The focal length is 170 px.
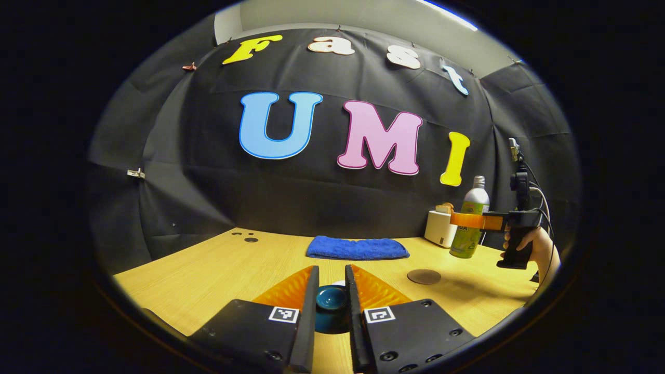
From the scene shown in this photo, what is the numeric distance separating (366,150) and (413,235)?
1.644ft

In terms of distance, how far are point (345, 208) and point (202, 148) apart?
677mm

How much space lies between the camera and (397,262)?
45.0cm

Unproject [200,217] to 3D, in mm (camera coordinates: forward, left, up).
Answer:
(577, 586, -132)

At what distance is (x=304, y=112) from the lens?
0.57m

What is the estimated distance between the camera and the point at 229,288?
0.23 m

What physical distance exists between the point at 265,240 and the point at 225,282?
1.131 feet

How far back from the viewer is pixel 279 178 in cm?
61.4

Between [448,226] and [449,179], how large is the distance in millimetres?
269

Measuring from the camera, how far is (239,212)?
2.077ft

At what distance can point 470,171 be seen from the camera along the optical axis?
0.66 meters

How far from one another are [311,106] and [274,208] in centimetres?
48.8

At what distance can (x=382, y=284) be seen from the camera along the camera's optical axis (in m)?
0.10

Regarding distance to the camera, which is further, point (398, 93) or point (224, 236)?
point (398, 93)

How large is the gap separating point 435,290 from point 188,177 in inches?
38.04

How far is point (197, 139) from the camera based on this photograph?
0.52m

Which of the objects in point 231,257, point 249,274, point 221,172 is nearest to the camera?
point 249,274

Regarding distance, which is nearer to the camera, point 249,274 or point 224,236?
point 249,274

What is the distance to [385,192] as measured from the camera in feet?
2.15

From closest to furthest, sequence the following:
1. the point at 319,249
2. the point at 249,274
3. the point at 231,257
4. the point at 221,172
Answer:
the point at 249,274 → the point at 231,257 → the point at 319,249 → the point at 221,172

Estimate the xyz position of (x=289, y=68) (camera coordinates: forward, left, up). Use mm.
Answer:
(536, 187, 631)

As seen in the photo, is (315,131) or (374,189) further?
(374,189)

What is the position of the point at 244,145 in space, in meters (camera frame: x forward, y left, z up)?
(0.556, 0.331, 0.200)
